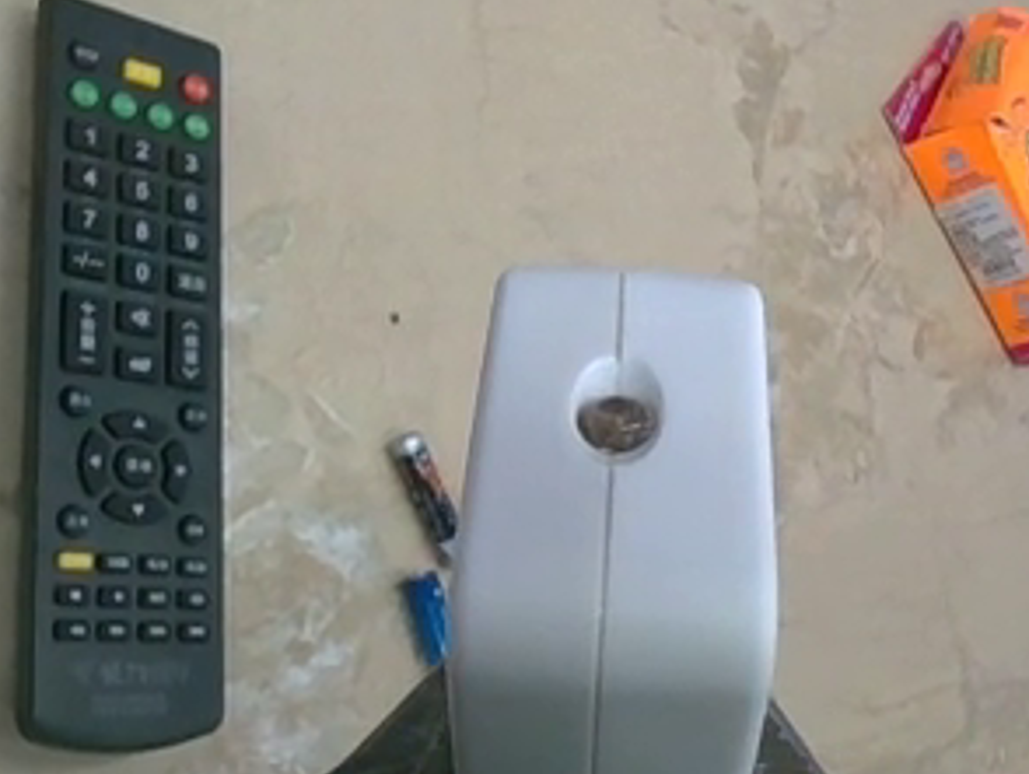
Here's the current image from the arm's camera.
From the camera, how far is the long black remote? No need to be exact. about 13 inches
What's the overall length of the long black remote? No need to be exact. about 7 inches
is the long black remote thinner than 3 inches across yes
